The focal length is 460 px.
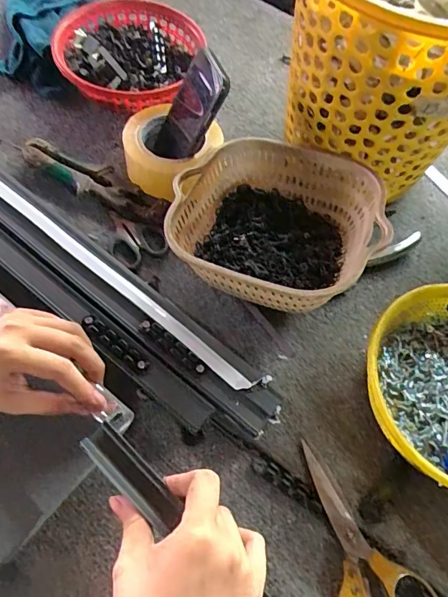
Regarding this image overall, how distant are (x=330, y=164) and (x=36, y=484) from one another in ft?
1.382

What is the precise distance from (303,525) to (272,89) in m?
0.572

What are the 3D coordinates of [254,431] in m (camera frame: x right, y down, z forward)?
(0.027, 0.120, 0.408)

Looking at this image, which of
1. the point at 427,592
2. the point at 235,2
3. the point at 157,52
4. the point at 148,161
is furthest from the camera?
the point at 235,2

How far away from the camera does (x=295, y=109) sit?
0.511 metres

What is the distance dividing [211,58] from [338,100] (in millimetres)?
142

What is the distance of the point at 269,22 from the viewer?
74.1cm

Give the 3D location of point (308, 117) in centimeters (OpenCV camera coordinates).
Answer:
(9.1, -19.6, 49.2)

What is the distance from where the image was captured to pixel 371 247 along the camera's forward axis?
40.5 cm

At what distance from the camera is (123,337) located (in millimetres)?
430

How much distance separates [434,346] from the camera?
452 millimetres

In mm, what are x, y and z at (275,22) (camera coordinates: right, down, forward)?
(84, -451, 745)

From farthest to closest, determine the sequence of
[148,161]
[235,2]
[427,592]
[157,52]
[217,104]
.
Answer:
[235,2]
[157,52]
[148,161]
[217,104]
[427,592]

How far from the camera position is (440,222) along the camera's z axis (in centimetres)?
56.0

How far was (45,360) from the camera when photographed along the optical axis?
1.112 ft

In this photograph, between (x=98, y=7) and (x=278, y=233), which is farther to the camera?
(x=98, y=7)

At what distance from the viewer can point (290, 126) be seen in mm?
533

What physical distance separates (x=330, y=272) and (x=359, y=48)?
202 mm

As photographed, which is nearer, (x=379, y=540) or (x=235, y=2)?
(x=379, y=540)

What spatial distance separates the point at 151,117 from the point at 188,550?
1.505 feet

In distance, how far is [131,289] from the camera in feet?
1.498

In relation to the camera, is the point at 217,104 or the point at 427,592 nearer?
the point at 427,592

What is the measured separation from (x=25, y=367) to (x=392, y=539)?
1.092 ft
